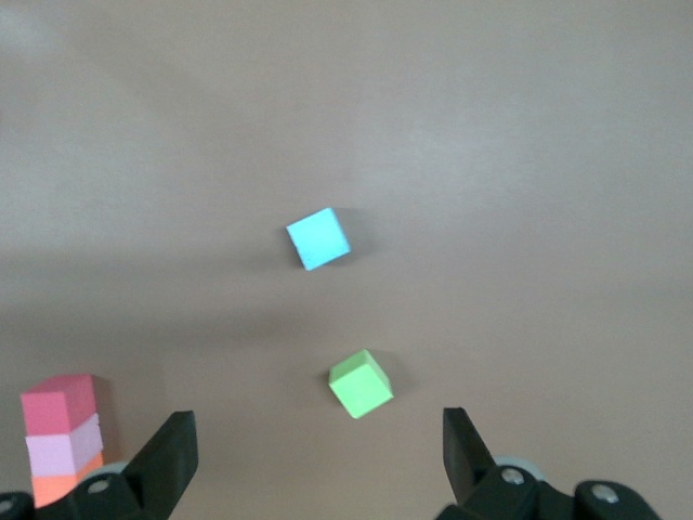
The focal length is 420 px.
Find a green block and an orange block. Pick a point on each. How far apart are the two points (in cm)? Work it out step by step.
Green block: at (360, 384), depth ≈ 55.0 cm
Orange block: at (49, 488), depth ≈ 56.8 cm
Gap across the image ≈ 44.9 cm
Depth gap = 56.8 - 55.0 = 1.8 cm
Straight-line distance = sqrt(gap across the image^2 + depth gap^2) = sqrt(44.9^2 + 1.8^2) = 44.9 cm
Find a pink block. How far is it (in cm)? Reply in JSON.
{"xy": [61, 401], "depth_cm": 55.4}
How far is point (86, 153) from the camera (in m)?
0.57
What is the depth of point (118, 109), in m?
0.56
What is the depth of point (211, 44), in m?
0.55
